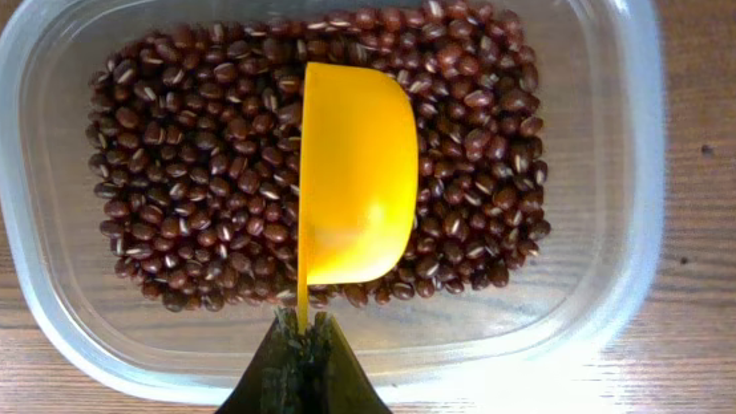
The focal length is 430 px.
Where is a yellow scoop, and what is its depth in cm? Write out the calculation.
Pixel: (360, 143)
Opposite edges: (355, 282), (362, 70)
Apparent size = √((362 − 355)² + (282 − 70)²) = 212 px
Real size ≈ 5.8 cm
Distance = focal length × real size / apparent size = 430 × 5.8 / 212 = 11.8 cm
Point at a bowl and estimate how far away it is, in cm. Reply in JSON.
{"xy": [169, 356], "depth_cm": 19.7}
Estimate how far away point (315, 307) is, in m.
0.179
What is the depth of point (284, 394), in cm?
6.1
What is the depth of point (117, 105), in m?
0.133
